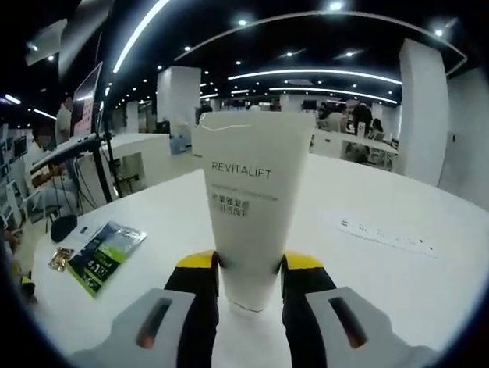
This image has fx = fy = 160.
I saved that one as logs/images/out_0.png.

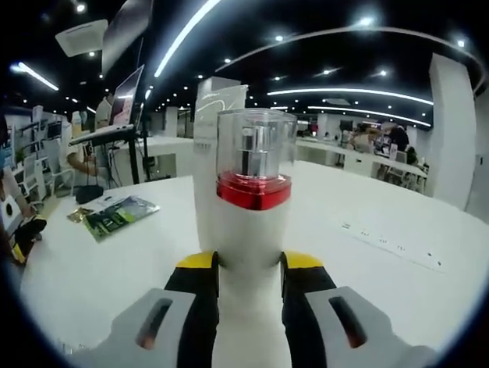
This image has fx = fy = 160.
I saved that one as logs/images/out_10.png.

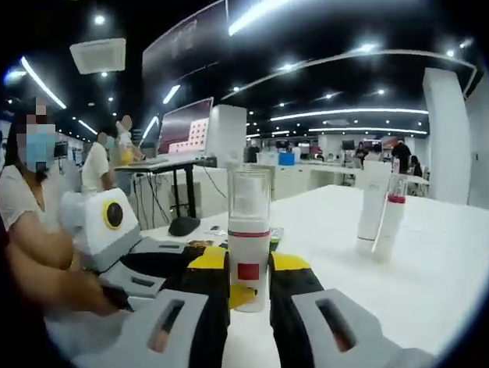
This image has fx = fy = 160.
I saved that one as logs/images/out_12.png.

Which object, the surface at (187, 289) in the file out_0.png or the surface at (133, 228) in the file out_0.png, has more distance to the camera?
the surface at (133, 228) in the file out_0.png
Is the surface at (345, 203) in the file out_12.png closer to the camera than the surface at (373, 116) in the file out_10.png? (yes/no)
yes
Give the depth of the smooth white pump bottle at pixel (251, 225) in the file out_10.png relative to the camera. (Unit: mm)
about 82 millimeters
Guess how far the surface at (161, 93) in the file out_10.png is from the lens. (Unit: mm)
about 4306 millimeters
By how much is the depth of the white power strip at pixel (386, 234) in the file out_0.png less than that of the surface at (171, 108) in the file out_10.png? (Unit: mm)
4333 millimeters
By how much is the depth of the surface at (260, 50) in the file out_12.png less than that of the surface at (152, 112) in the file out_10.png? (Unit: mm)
2217 millimeters
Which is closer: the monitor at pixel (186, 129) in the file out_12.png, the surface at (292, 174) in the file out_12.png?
the monitor at pixel (186, 129) in the file out_12.png
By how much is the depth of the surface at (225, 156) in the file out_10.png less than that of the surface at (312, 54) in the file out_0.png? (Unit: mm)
2634 millimeters
